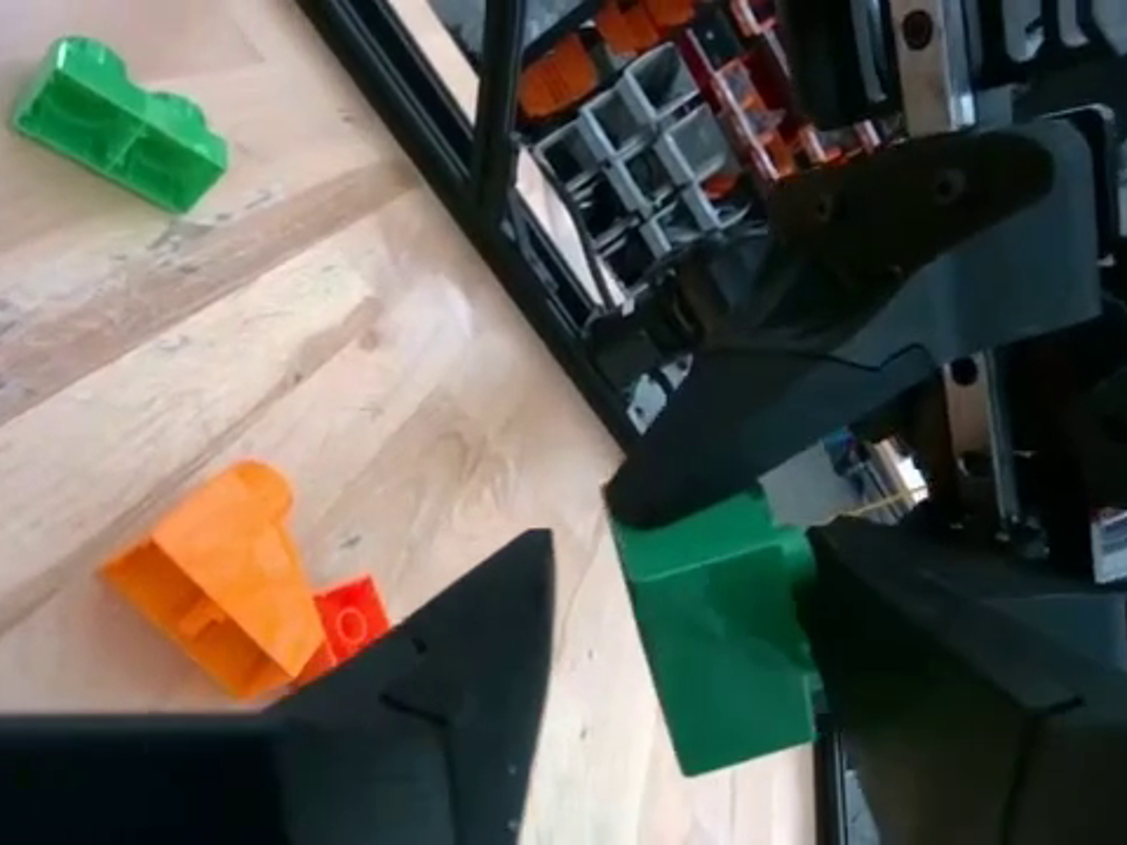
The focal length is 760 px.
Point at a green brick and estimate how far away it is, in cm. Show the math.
Location: (132, 130)
Edges: (99, 171), (148, 91)
Apparent size = √((148 - 99)² + (171 - 91)²) = 94 px
True size ≈ 3.6 cm
Distance = focal length × true size / apparent size = 760 × 3.6 / 94 = 29.1 cm
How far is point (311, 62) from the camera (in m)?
0.44
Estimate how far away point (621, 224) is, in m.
2.19
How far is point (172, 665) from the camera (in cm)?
23.9
